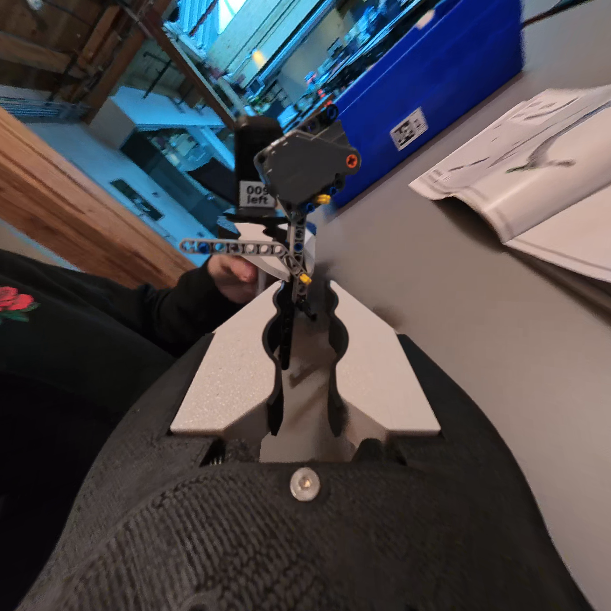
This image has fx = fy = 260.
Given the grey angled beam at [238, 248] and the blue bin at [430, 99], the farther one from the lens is the blue bin.
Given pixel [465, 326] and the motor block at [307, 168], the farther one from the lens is pixel [465, 326].
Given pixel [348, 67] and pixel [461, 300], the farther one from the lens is pixel [348, 67].
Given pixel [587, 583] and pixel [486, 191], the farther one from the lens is pixel [486, 191].
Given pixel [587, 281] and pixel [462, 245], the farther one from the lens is pixel [462, 245].
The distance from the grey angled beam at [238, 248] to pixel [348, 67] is 5.680 m.
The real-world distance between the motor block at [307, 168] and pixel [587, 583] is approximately 0.183 m.
